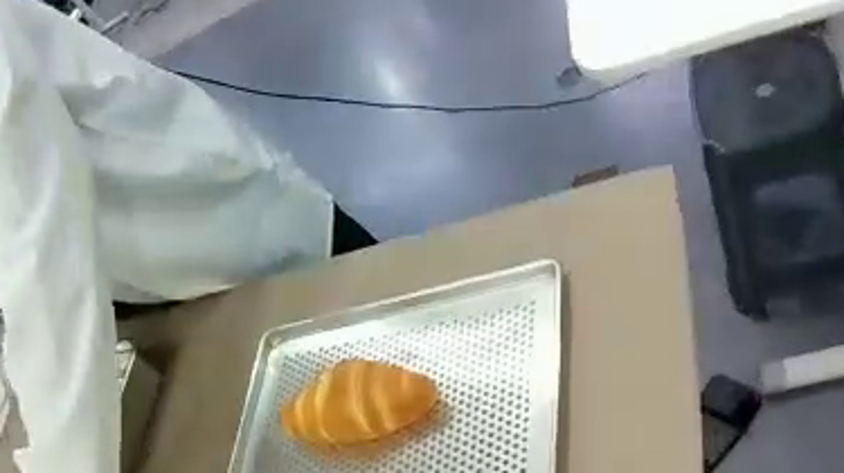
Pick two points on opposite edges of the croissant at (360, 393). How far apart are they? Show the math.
Real size ≈ 6.4 cm
Edge pixels: (360, 361), (360, 442)
Size in the image = 442 - 361 = 81 px
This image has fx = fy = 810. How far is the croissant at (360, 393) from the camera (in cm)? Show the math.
Depth = focal length × real size / size in the image = 810 × 6.4 / 81 = 64.0 cm
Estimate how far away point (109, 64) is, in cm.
75.2
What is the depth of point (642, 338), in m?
0.554
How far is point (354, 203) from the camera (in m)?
2.372
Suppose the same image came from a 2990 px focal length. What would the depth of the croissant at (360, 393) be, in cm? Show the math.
Depth = focal length × real size / size in the image = 2990 × 6.4 / 81 = 236.2 cm
